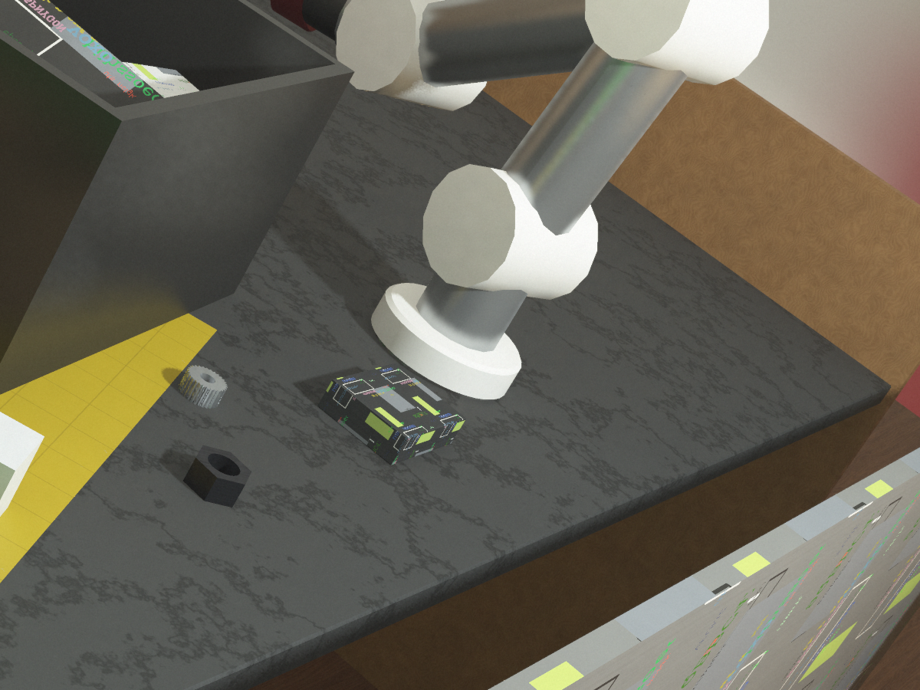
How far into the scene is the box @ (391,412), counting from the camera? It's about 1.56 metres away.
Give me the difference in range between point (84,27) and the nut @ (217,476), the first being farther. Roughly 0.31 metres farther from the camera.
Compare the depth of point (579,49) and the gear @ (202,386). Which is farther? My answer is point (579,49).
